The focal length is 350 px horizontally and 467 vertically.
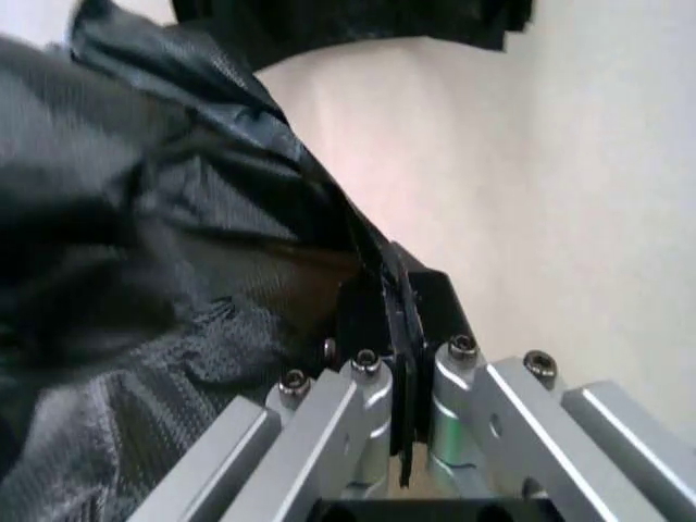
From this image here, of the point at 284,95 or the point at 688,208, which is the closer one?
the point at 688,208

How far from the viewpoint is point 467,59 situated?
30.1cm

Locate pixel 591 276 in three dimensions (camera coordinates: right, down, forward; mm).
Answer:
(233, 8, 327)

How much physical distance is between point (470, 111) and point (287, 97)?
0.185 meters

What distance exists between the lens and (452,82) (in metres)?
0.309

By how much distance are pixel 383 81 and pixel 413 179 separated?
0.078 meters

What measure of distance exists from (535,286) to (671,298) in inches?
4.28

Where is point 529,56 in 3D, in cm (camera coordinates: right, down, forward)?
(15.1, -12.8, 28.2)

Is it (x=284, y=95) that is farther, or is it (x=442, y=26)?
(x=284, y=95)

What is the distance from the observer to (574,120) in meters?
0.283

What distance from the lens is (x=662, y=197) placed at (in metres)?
0.281

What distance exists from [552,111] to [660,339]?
199mm

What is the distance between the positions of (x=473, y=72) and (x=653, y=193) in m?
0.163

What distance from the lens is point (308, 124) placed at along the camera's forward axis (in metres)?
0.374

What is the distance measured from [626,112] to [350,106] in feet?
0.752

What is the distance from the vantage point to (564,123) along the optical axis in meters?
0.287

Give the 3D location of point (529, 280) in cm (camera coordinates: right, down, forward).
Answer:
(18.6, 1.1, 35.1)

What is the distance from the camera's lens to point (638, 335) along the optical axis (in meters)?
0.332

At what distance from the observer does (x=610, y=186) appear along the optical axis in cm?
29.2

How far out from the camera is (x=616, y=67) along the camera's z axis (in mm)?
260

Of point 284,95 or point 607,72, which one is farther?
point 284,95
